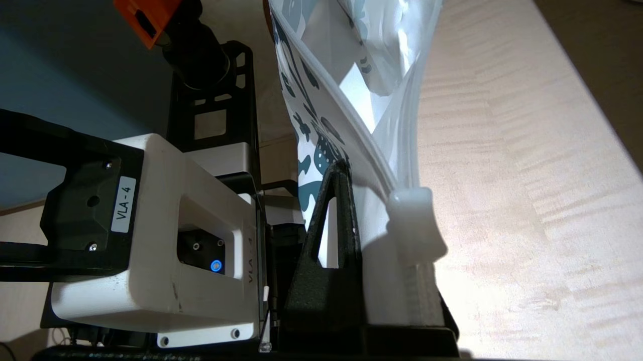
What is the distance between the spot at (27, 213) and the spot at (132, 105), measured point to point? In centimetres, please. No need to be exact.
110
please estimate depth for the spot at (27, 213)
In centimetres, please. No need to be exact.
162
Quick one: depth of the spot at (132, 105)? In centimetres, please. No need to be exact.
108
